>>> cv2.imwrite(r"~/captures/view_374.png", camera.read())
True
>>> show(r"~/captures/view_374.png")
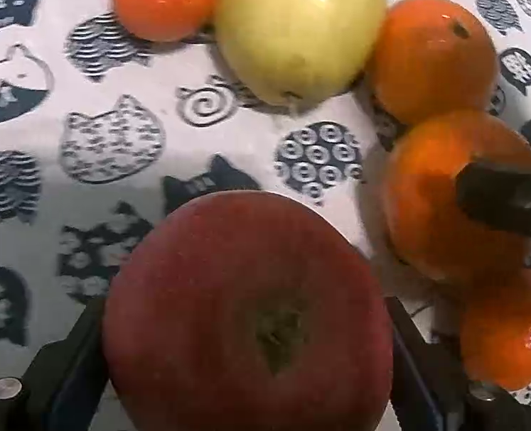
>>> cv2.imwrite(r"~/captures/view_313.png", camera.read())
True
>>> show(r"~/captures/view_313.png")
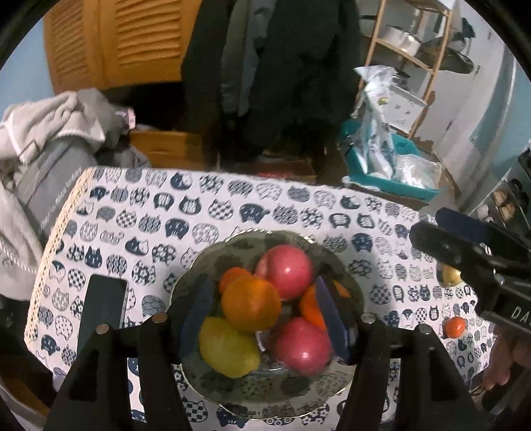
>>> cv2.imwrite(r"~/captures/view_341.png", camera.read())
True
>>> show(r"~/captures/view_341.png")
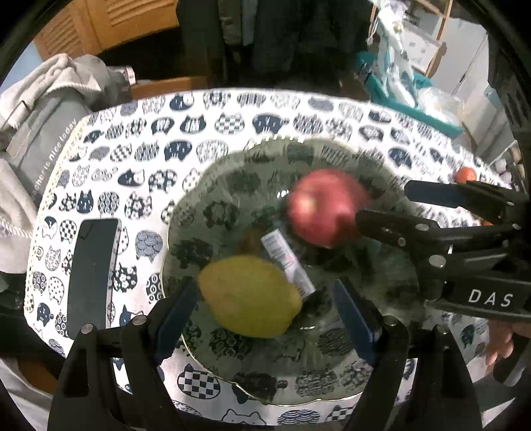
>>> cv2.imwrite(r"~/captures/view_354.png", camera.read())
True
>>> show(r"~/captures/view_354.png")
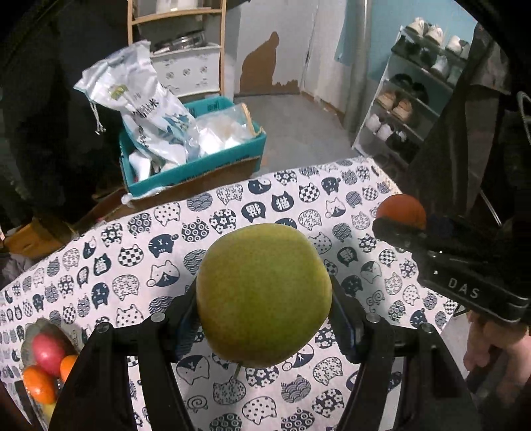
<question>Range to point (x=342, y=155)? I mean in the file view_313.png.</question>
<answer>Close to 22.4 in.</answer>
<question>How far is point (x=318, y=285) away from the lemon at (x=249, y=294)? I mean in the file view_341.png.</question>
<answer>Just about 3.5 in.</answer>
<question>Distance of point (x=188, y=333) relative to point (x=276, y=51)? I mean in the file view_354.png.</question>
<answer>Just about 69.4 in.</answer>
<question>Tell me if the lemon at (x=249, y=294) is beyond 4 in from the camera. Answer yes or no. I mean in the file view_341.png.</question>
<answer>Yes</answer>
